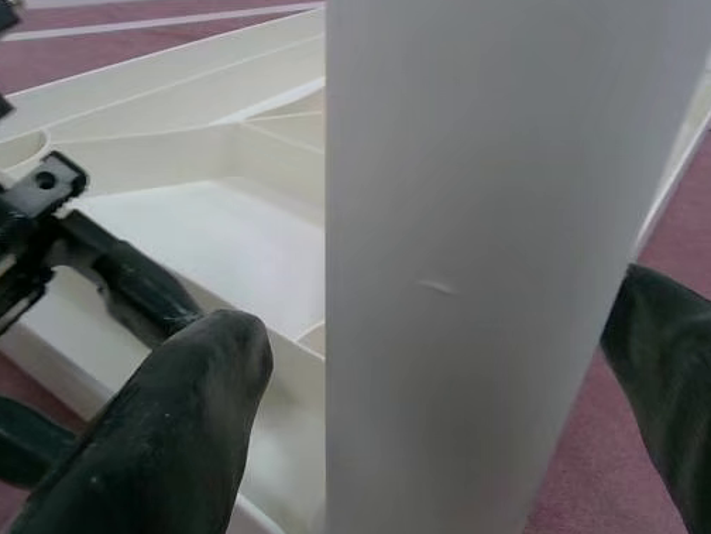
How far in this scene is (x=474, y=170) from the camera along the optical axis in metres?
0.07

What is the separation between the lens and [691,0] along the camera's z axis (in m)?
0.06

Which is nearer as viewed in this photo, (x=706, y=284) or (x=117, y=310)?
(x=117, y=310)

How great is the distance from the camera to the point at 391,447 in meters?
0.09

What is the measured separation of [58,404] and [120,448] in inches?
6.58

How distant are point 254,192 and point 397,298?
0.847ft

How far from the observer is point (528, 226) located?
67mm

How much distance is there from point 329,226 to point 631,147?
1.68 inches

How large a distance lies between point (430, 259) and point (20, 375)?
19.8cm

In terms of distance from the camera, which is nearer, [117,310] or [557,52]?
[557,52]

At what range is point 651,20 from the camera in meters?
0.06

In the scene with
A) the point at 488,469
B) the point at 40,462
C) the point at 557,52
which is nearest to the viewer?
the point at 557,52

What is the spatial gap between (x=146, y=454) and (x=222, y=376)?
1.8cm

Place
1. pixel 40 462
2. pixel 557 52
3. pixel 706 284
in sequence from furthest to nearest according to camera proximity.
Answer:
pixel 706 284
pixel 40 462
pixel 557 52

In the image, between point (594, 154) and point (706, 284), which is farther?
point (706, 284)

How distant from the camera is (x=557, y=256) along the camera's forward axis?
69 millimetres

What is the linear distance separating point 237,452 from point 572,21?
0.07 meters

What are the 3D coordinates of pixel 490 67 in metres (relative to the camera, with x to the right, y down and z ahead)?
(0.015, -0.022, 0.064)

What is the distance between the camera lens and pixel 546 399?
8.2cm

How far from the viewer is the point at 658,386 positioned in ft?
0.25

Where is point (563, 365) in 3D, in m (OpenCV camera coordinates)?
(0.030, 0.014, 0.080)

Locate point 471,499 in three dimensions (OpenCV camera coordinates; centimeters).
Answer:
(1.8, 3.7, 8.9)

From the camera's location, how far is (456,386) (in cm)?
7.8
